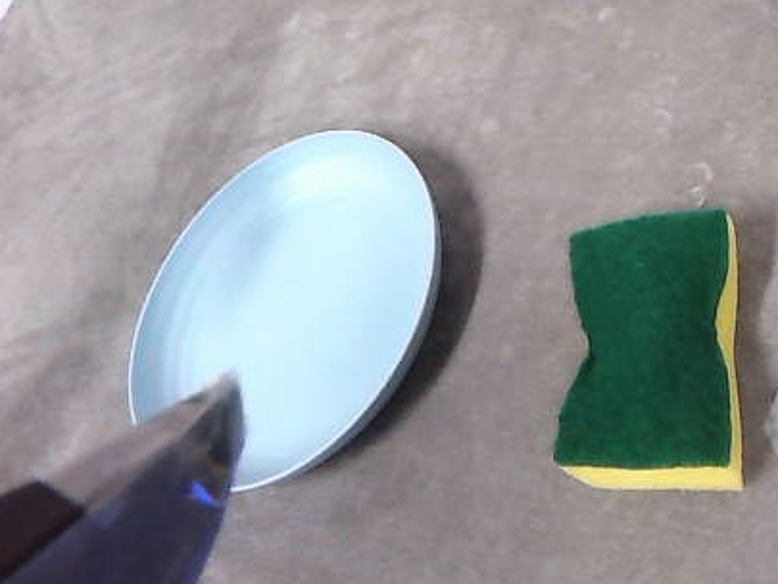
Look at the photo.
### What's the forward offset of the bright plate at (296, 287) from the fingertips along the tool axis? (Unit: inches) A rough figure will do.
13 in

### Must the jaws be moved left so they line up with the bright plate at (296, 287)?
yes

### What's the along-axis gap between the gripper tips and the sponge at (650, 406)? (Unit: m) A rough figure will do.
0.15 m

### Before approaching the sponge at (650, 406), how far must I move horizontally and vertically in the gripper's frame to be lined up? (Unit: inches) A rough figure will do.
2 in to the right, 4 in down

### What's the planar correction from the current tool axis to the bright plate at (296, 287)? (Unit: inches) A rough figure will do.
5 in to the left, 5 in down

